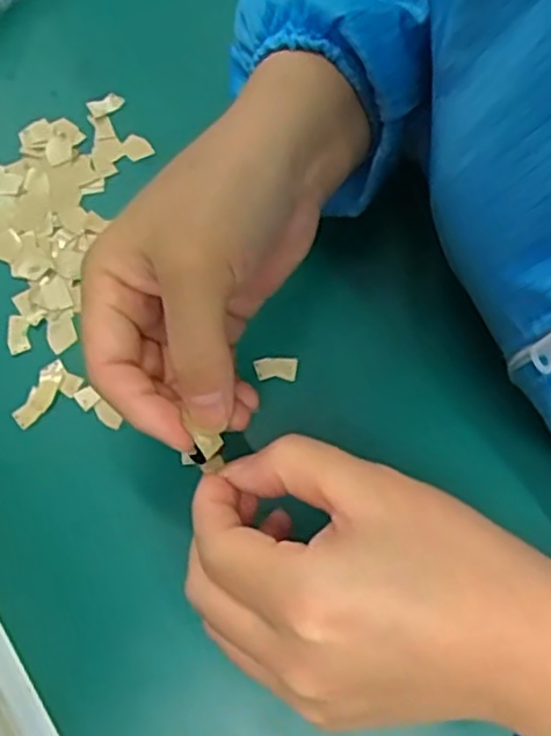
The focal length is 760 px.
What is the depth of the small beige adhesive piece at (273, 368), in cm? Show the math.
Edges: (253, 368), (298, 369)
Physical span: about 2.2 cm
Span in pixels = sqrt((298 - 253)^2 + (369 - 368)^2) = 45 px
Depth = focal length * physical span / span in pixels = 760 * 2.2 / 45 = 37.2 cm
